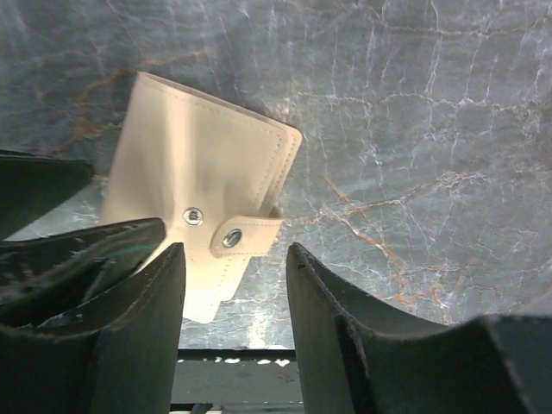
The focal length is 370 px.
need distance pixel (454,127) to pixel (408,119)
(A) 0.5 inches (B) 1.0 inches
B
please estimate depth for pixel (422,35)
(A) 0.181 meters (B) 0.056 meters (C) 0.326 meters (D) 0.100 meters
A
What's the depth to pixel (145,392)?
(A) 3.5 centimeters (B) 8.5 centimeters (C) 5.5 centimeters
B
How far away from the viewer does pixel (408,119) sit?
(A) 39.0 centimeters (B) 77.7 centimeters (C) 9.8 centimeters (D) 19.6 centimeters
D
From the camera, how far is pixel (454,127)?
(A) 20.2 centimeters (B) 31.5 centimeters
A
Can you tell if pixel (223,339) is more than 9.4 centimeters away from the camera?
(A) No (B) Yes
B
